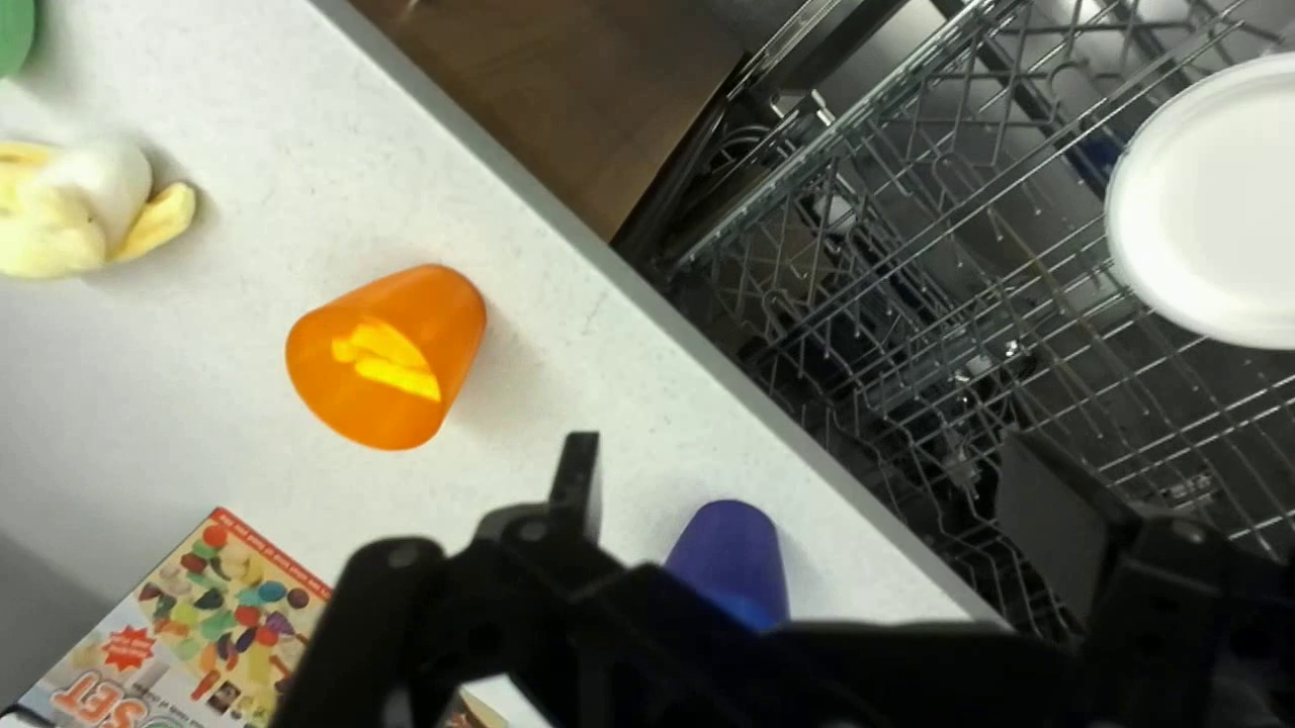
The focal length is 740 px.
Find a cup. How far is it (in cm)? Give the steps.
Location: (729, 557)
Edge pixels: (688, 524), (786, 590)
Apparent size = √((786 − 688)² + (590 − 524)²) = 118 px
Physical size ≈ 6.4 cm
Depth = focal length × physical size ÷ apparent size = 740 × 6.4 ÷ 118 = 40.1 cm
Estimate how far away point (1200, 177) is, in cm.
46.0
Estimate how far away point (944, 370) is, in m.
0.652
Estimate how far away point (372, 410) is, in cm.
36.4
